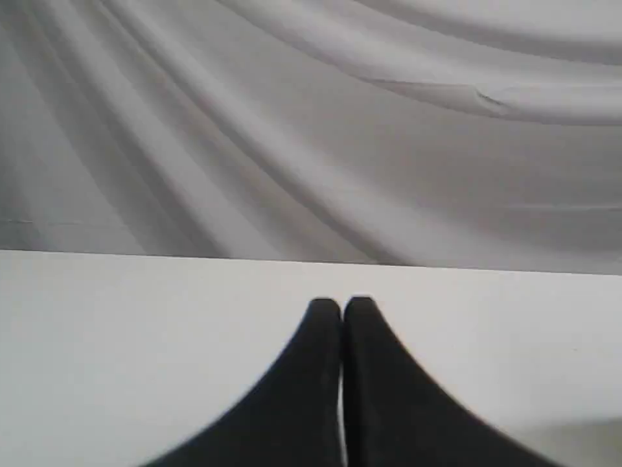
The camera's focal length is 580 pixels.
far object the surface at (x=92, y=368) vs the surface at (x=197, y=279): surface at (x=197, y=279)
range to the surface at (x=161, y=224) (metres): 1.253
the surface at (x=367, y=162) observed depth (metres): 1.192
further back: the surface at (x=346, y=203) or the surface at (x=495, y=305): surface at (x=346, y=203)
